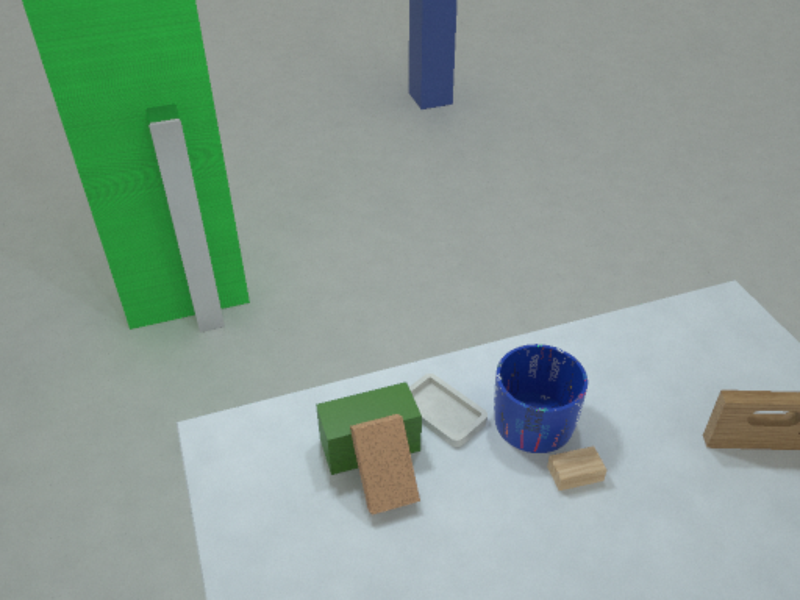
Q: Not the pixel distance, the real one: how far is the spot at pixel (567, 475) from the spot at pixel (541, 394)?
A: 14.7 cm
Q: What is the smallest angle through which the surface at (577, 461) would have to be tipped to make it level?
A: 0 degrees
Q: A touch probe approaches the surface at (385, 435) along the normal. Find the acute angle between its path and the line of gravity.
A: 49 degrees
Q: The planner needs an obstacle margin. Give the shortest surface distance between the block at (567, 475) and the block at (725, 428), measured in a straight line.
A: 14.7 cm
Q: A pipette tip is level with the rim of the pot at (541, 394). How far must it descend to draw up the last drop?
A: 8.4 cm
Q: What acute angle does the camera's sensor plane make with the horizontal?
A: 48 degrees
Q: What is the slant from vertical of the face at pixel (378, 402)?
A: 90 degrees
